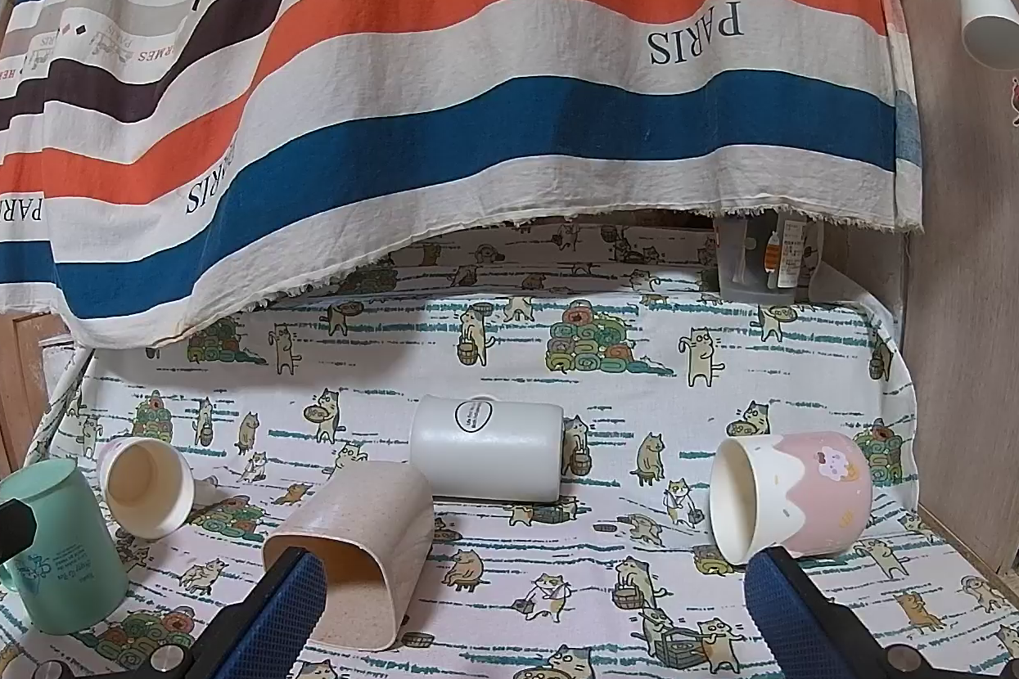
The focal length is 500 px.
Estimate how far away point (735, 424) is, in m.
0.410
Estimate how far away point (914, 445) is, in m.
0.362
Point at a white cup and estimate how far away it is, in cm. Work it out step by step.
Pixel: (476, 447)
Edges: (410, 444), (561, 451)
Size in the image = √((561 - 410)² + (451 - 444)²) = 151 px
Physical size ≈ 10.9 cm
Distance from the camera = focal length · physical size / size in the image = 500 · 10.9 / 151 = 36.1 cm
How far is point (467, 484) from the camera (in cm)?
36.8
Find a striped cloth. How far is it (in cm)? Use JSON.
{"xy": [267, 75], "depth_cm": 30.1}
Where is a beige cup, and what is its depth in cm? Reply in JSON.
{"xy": [367, 522], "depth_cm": 23.6}
